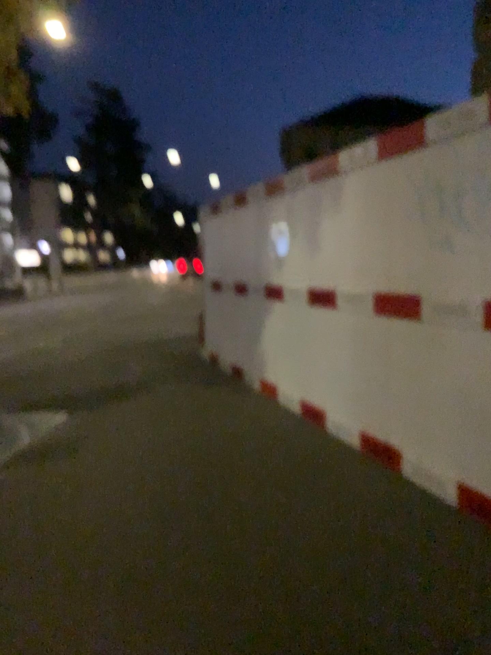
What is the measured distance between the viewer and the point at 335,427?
4277 mm

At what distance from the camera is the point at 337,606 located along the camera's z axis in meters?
2.17

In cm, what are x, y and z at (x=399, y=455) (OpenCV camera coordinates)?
(97, 85, 349)

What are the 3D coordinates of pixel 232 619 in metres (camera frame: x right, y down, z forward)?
(-0.04, 1.12, 2.09)

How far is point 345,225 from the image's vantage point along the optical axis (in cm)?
404

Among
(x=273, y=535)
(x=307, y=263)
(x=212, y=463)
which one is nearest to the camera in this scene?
(x=273, y=535)

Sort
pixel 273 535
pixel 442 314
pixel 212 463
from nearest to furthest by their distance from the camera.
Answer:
1. pixel 273 535
2. pixel 442 314
3. pixel 212 463

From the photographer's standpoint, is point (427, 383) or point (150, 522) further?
point (427, 383)

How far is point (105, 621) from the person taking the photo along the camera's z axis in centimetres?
209

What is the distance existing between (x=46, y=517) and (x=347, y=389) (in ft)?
7.20

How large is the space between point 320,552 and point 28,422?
3296mm

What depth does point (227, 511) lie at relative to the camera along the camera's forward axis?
9.91 feet

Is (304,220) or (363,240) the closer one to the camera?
(363,240)

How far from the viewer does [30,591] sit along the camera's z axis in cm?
231

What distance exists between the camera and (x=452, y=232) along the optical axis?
9.70 feet

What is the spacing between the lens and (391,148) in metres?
3.44

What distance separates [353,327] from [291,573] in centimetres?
197

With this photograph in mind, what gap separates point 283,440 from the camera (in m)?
4.30

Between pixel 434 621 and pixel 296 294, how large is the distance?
311 centimetres

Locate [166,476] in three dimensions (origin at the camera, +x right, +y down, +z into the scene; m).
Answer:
(-0.50, 0.99, 3.56)

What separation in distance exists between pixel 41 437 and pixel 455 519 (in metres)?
3.15

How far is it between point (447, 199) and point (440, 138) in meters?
0.34
